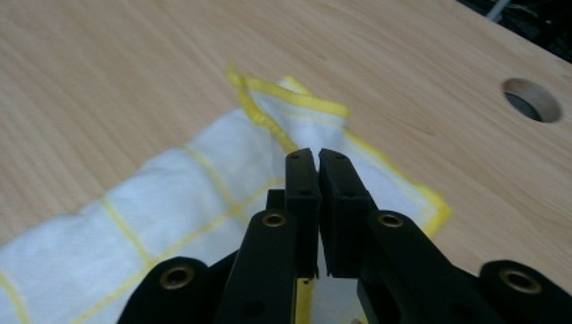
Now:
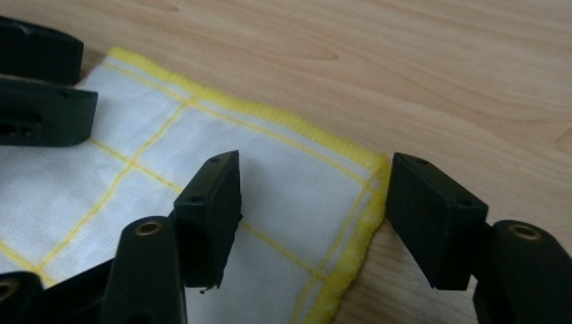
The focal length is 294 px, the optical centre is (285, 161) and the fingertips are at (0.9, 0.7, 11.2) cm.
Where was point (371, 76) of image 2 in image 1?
[455, 156]
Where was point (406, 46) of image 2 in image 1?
[481, 143]
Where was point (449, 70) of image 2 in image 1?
[507, 170]
